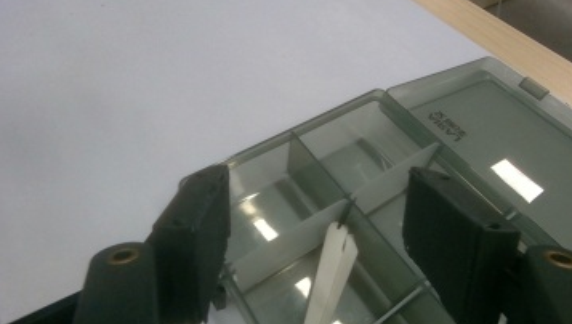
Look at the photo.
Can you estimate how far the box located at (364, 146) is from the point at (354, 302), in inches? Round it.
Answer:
about 4 inches
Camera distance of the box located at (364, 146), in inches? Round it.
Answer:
about 9 inches
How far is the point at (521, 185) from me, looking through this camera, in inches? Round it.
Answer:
about 9 inches
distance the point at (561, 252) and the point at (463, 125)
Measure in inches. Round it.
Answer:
about 8 inches
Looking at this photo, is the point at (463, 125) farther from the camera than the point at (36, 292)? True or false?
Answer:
true
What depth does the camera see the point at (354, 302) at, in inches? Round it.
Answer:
about 7 inches
